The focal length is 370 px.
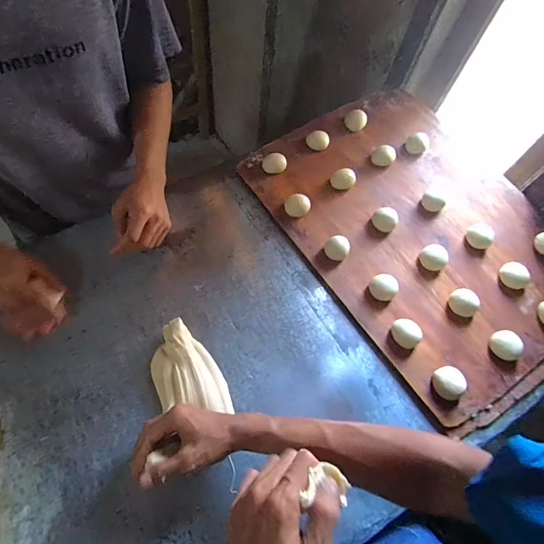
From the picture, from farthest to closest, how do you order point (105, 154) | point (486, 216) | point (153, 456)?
point (486, 216) → point (105, 154) → point (153, 456)

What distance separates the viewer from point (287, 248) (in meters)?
0.648

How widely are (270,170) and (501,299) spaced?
18.14 inches

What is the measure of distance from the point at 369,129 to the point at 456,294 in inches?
15.34

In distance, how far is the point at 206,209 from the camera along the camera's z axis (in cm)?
67.1

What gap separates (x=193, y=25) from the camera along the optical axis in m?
1.561

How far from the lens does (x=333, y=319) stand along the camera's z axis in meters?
0.602

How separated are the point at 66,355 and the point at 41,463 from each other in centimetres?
14.2

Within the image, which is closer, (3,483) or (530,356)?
(3,483)

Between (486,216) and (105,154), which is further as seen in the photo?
(486,216)

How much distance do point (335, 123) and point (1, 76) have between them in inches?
22.80

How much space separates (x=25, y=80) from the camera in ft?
1.464

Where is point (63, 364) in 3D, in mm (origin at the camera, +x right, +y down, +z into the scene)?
(-307, 135, 528)

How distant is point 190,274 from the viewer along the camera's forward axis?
2.015 feet

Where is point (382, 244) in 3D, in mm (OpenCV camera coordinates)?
(194, -49, 662)

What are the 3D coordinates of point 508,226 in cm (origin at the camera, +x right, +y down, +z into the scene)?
(43.6, -8.4, 70.6)

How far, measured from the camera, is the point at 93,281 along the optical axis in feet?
1.943

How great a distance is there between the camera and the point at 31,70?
0.443m

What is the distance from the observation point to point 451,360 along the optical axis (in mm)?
579

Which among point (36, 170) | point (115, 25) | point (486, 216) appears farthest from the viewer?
point (486, 216)

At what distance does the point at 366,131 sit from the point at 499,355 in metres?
0.490

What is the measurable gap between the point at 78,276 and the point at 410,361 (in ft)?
1.792

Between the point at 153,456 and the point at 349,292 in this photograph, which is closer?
the point at 153,456
